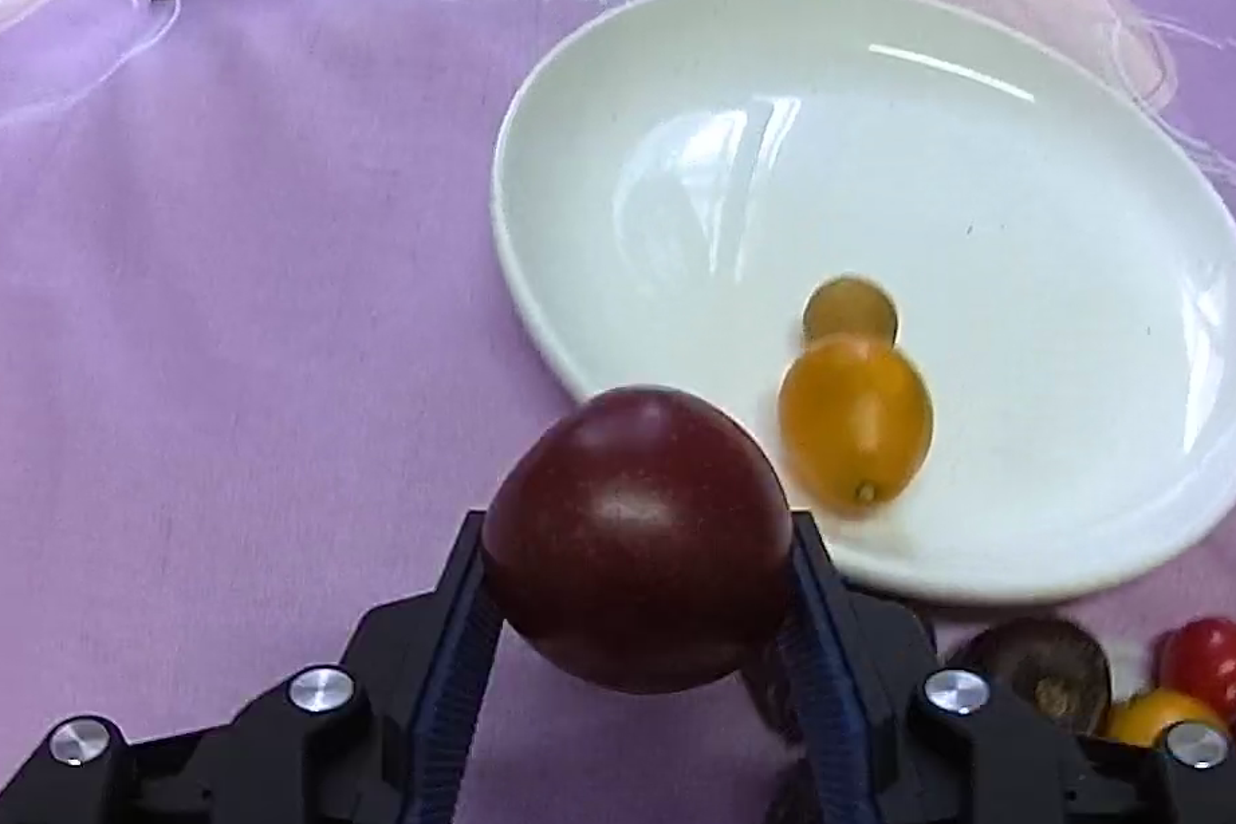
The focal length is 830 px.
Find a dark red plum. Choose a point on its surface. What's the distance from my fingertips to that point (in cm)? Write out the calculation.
Where the fingertips would meet: pixel (634, 548), depth ≈ 13.1 cm
Dark red plum: pixel (636, 537), depth ≈ 9.2 cm
Forward = object depth - fingertip depth = 9.2 - 13.1 = -3.9 cm
Right of the fingertips ≈ 0.0 cm
Down from the fingertips ≈ -1.1 cm
Total distance = √(forward² + right² + down²) = √((-3.9)² + 0.0² + (-1.1)²) = 4.1 cm
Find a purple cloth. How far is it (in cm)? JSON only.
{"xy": [113, 323], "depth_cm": 21.6}
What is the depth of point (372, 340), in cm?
22.2
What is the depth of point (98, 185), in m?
0.249
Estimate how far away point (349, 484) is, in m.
0.196
